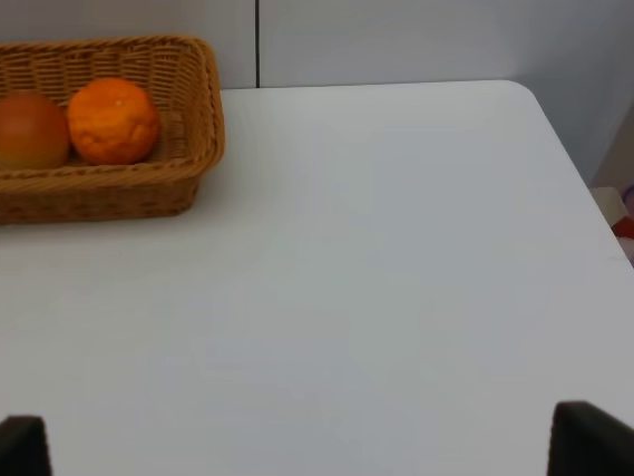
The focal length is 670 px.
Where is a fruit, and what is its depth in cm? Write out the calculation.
Pixel: (113, 116)
Opposite edges: (68, 121), (158, 121)
Size in the image = 158 - 68 = 90 px
Actual size: about 6.9 cm
Distance from the camera = focal length * actual size / size in the image = 670 * 6.9 / 90 = 51.4 cm
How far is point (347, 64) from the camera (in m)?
0.637
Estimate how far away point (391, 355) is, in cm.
44.4
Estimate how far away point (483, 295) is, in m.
0.477
